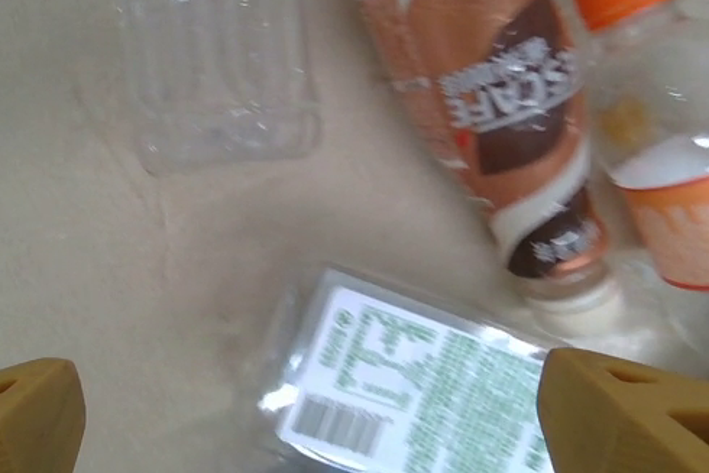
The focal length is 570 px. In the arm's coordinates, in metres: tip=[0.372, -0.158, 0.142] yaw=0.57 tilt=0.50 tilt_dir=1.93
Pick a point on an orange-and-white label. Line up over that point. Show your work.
Orange-and-white label: at (703, 226)
Going straight down, the gripper lands at: (267, 271)
Gap right in the image ~ 0.142 m
Gap up in the image ~ 0.020 m
Image right, in the arm's axes = (cos(yaw), sin(yaw)) = (cos(0.57), sin(0.57)) = (0.842, 0.540)
Image up, in the arm's axes = (-sin(yaw), cos(yaw)) = (-0.540, 0.842)
Move = gap right * image right + gap up * image up = 0.142 * (0.842, 0.540) + 0.020 * (-0.540, 0.842) = (0.109, 0.094) m
Target = tip + move = (0.372, -0.158) + (0.109, 0.094) = (0.481, -0.064) m
Distance to move = sqrt(0.109**2 + 0.094**2) = 0.144 m
Lined up before the move (within 0.02 m)? 0.144 >= 0.02, so no
